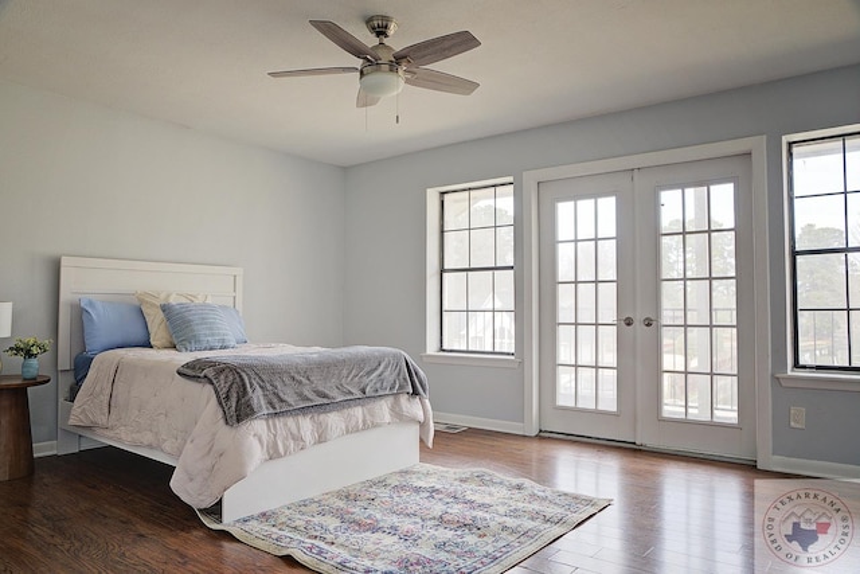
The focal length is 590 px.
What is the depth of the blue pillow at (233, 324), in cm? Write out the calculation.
Endpoints: (226, 305), (245, 343)
Actual size ~ 32.6 cm
Apparent size = sqrt((245 - 226)**2 + (343 - 305)**2) = 42 px
Distance from the camera = focal length * actual size / apparent size = 590 * 32.6 / 42 = 458.0 cm
